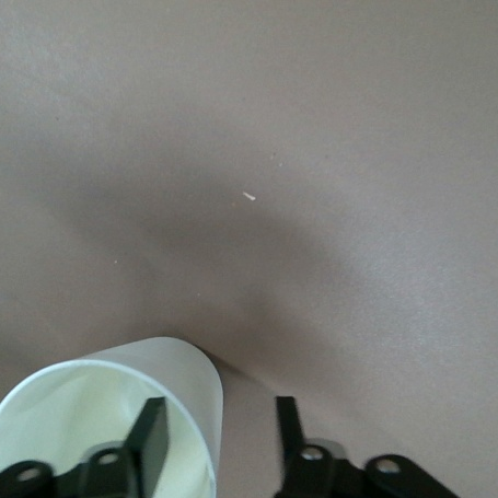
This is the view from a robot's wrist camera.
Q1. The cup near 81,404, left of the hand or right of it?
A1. Left

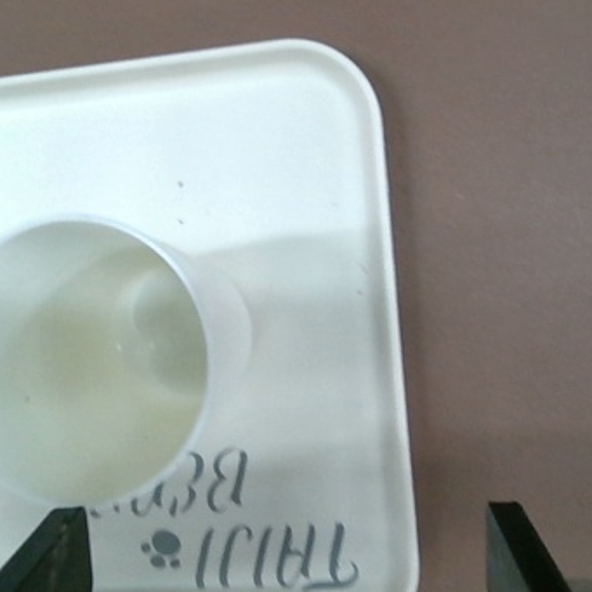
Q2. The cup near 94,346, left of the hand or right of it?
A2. Left

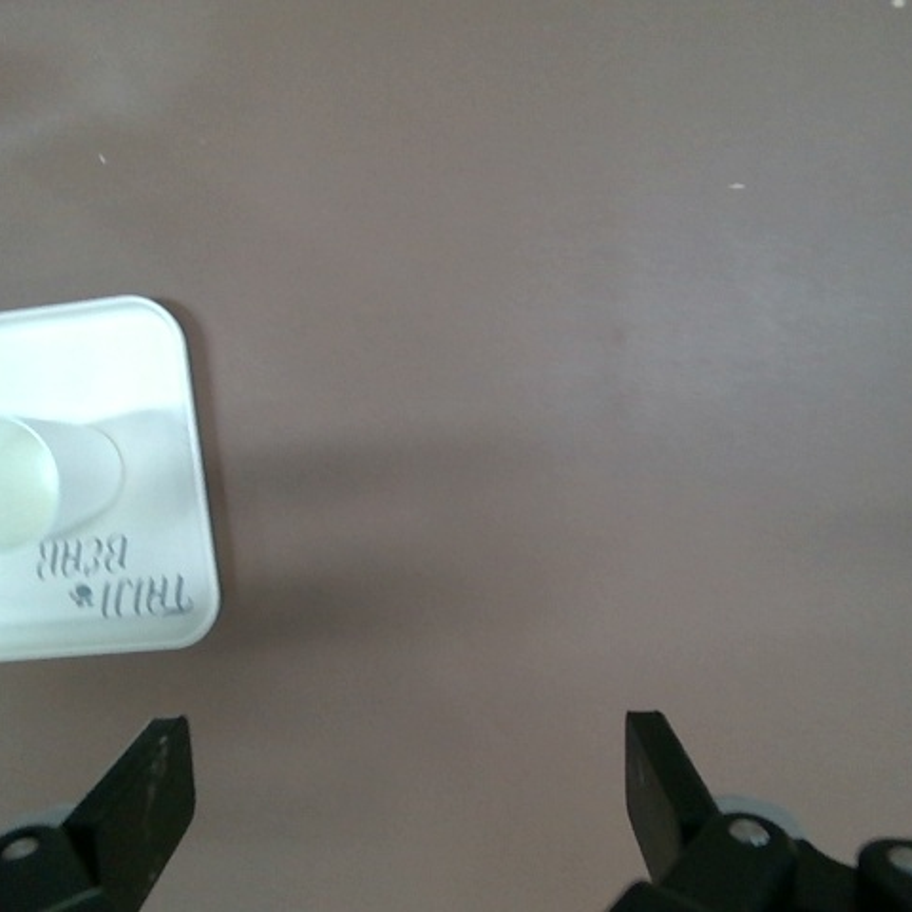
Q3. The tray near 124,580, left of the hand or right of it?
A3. Left

